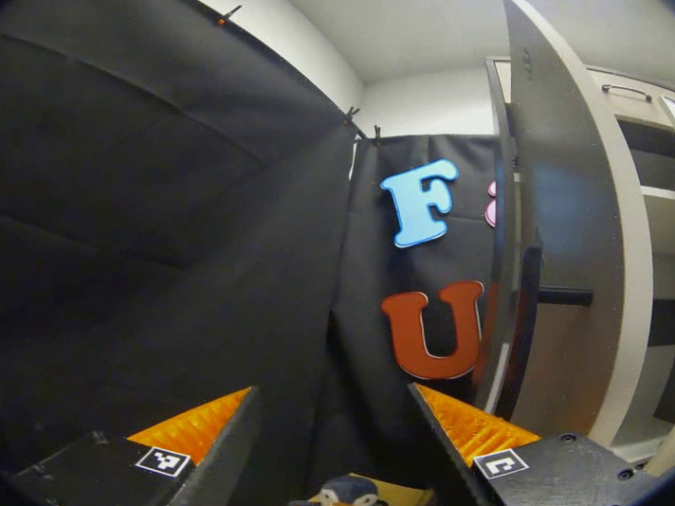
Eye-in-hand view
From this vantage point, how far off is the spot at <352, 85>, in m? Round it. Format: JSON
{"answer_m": 1.86}

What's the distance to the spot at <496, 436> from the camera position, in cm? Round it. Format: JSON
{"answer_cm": 8}

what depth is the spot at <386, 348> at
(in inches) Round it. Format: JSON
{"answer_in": 37}

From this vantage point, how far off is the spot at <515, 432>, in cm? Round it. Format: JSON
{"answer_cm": 8}

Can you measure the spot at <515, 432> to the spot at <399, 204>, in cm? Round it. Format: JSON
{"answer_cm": 104}

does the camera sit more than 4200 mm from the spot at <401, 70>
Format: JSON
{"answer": false}

